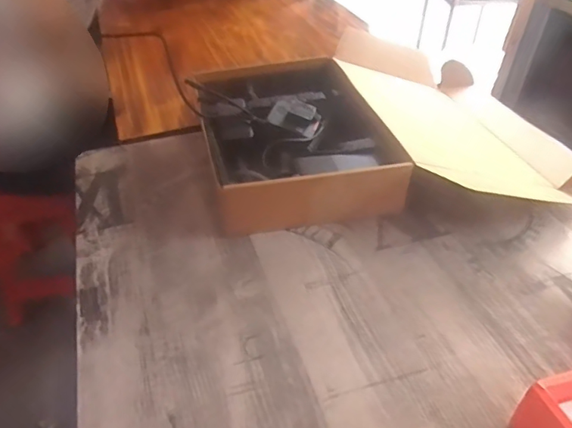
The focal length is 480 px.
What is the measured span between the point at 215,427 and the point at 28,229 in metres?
1.183

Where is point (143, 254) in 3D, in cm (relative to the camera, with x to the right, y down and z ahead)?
(-19.2, 5.4, 62.6)

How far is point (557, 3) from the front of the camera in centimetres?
120.7

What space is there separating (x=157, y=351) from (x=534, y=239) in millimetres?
505

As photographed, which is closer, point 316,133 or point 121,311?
point 121,311

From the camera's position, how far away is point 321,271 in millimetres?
607

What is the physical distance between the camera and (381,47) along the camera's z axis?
3.152 ft

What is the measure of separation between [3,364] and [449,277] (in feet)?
4.280

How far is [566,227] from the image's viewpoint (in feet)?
2.269

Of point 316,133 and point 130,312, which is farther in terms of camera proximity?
point 316,133

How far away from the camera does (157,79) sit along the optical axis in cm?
101.8

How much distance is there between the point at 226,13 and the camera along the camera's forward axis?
4.819 feet

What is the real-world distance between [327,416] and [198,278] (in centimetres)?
23.0

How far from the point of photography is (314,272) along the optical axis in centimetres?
60.4

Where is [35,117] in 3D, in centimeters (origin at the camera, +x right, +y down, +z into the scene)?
(-94.2, -36.4, 171.0)

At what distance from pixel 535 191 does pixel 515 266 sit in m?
0.173

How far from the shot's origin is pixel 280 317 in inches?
21.75

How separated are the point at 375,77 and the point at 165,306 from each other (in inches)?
23.64

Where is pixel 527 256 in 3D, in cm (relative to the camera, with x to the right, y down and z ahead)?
(30.5, 5.3, 64.1)

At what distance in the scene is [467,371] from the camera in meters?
0.510

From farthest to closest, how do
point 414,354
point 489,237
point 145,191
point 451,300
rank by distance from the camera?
point 145,191 > point 489,237 > point 451,300 > point 414,354

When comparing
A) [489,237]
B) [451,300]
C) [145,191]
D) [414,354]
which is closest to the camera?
[414,354]

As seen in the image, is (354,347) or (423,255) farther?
(423,255)
